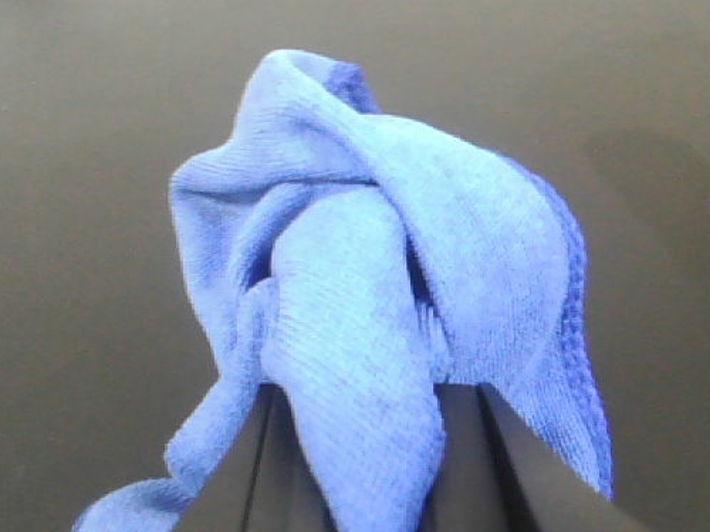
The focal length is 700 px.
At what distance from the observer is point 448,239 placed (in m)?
0.12

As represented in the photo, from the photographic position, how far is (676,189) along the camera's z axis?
0.49m

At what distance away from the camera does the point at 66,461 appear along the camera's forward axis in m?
0.36

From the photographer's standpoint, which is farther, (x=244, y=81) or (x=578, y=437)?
(x=244, y=81)

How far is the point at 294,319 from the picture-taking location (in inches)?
4.22

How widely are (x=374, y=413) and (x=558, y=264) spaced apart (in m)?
0.06

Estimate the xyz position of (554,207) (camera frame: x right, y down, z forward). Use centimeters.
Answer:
(4.0, -1.2, 14.1)

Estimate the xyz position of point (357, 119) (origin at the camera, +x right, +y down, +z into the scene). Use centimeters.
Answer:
(0.0, -2.7, 12.7)

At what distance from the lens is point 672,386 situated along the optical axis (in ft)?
1.27

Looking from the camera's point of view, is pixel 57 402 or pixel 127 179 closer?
pixel 57 402

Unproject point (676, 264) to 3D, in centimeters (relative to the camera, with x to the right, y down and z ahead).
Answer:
(20.3, -0.1, 44.2)

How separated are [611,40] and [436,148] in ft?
1.82

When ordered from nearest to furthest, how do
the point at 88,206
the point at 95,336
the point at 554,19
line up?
the point at 95,336 → the point at 88,206 → the point at 554,19

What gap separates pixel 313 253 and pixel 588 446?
2.88 inches

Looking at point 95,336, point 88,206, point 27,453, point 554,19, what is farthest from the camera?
point 554,19

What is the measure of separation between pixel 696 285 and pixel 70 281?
383 mm

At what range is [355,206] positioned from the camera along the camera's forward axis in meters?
0.12

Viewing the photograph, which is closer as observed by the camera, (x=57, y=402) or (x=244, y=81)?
(x=57, y=402)

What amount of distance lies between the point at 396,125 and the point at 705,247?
38.7 cm

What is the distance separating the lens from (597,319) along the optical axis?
0.41 meters

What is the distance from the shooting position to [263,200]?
14.3 cm

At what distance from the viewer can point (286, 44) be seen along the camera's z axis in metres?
0.61

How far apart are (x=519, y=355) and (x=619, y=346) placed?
0.30 metres
